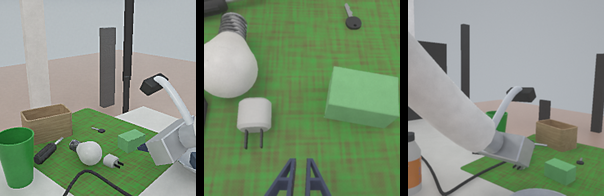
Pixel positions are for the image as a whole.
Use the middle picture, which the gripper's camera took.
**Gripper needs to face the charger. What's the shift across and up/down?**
left by 42 millimeters and up by 3 millimeters

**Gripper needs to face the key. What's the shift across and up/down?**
right by 54 millimeters and up by 58 millimeters

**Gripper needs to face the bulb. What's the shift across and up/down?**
left by 60 millimeters and up by 47 millimeters

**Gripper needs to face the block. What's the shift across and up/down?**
right by 48 millimeters and up by 16 millimeters

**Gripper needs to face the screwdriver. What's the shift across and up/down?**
left by 115 millimeters and up by 74 millimeters

